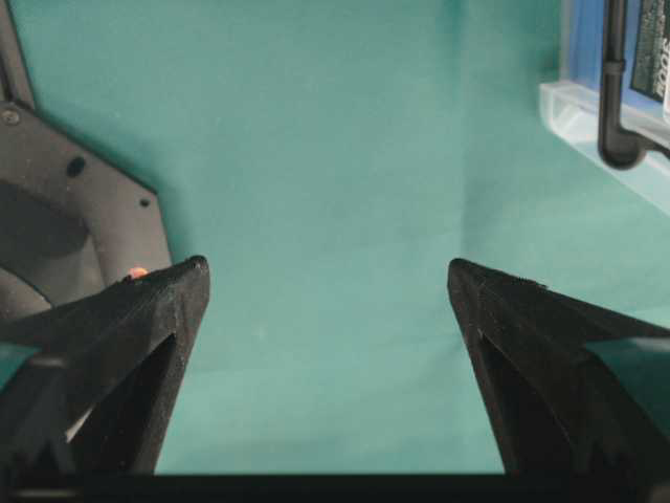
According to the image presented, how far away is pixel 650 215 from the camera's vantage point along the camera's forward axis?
44.0 cm

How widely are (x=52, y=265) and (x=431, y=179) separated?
226 millimetres

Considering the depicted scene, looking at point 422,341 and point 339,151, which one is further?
point 422,341

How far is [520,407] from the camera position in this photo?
0.431ft

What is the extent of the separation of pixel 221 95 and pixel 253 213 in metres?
0.073

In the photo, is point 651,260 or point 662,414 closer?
point 662,414

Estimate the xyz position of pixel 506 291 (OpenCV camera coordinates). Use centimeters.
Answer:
(3.6, 0.9, 13.0)

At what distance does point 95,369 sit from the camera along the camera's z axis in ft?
0.338

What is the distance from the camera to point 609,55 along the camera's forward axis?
0.288 metres

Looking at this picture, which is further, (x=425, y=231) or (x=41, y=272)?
(x=425, y=231)

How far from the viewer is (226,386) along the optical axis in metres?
0.455

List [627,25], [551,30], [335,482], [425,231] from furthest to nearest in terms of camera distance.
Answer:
[425,231] > [551,30] > [627,25] > [335,482]

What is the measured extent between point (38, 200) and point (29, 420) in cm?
30.8

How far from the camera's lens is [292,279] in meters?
0.426

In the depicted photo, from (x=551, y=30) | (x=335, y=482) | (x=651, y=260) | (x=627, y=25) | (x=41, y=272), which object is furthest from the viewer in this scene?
(x=651, y=260)

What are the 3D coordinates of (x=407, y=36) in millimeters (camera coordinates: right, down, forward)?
(47, -117, 370)

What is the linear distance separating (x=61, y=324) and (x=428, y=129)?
314 mm

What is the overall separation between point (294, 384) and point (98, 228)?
17.2 centimetres

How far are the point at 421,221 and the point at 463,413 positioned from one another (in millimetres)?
163

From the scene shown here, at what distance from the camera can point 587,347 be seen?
10.0 centimetres

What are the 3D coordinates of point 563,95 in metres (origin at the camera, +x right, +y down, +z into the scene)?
(0.133, -0.084, 0.369)

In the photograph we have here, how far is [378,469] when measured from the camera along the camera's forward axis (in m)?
0.507

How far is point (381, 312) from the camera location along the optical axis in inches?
17.55
